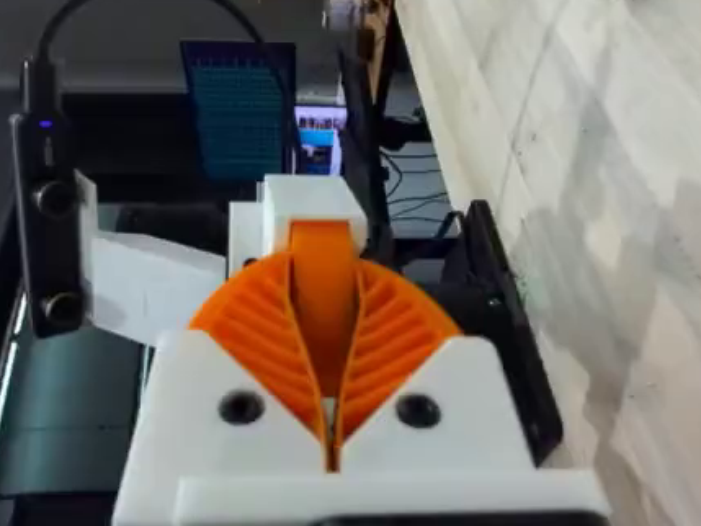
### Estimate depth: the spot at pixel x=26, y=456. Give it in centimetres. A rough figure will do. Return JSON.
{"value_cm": 243}

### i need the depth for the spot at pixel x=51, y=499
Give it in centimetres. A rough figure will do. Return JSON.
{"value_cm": 154}

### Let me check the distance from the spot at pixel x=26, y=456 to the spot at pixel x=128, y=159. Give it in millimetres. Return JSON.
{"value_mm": 1454}

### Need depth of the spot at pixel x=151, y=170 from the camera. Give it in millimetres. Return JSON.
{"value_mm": 2942}

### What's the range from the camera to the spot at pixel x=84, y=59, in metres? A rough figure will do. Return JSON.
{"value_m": 2.88}

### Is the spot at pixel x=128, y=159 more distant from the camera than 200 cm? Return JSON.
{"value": true}

